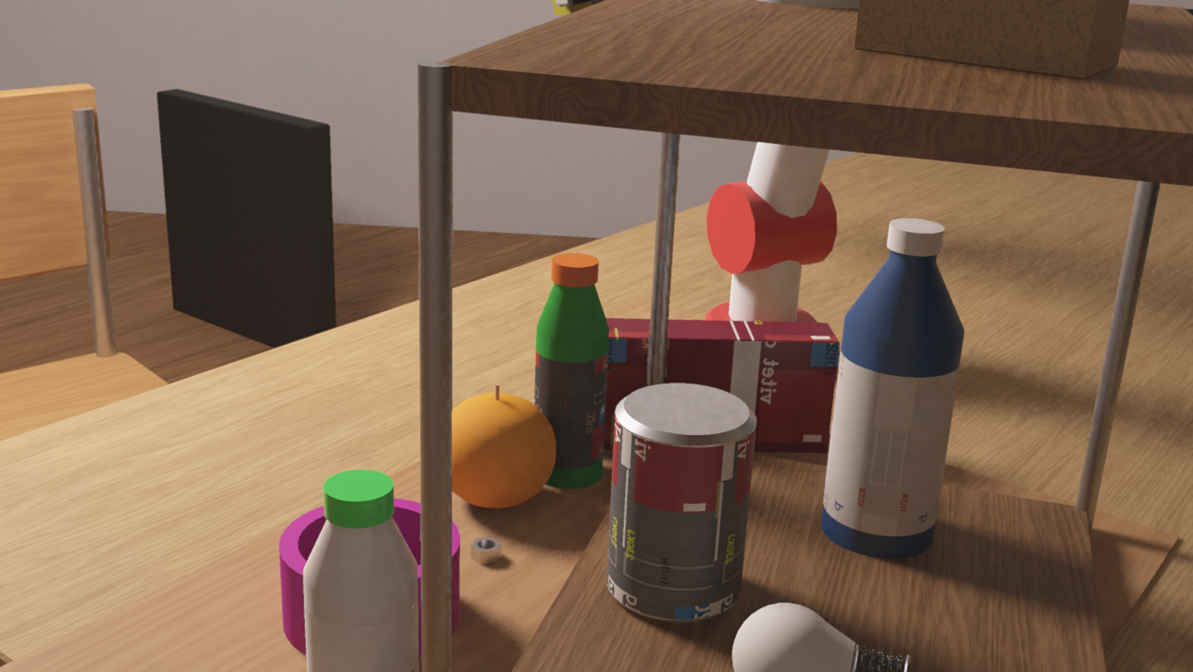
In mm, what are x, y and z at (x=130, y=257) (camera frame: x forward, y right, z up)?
(3798, -1343, 225)

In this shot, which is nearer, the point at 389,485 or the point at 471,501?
the point at 389,485

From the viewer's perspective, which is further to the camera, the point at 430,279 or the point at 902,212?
the point at 902,212

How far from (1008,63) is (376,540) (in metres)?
0.321

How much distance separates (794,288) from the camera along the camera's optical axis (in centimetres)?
107.3

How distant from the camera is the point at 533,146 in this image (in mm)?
4088

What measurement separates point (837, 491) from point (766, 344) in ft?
0.512

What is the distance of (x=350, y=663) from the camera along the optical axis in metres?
0.573

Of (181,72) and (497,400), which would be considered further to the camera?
(181,72)

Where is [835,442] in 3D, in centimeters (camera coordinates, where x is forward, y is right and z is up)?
(77.2, 14.0, -6.2)

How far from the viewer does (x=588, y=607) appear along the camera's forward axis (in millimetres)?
708

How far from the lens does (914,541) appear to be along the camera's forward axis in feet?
2.527

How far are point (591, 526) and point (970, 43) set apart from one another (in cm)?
42.3

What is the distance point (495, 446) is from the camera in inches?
31.58

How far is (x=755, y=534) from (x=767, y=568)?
39 millimetres

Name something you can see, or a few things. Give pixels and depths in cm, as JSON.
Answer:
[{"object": "nut", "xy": [486, 550], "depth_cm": 77.4}]

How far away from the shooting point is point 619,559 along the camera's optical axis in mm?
699

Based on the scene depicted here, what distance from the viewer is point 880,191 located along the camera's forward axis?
166.1 centimetres
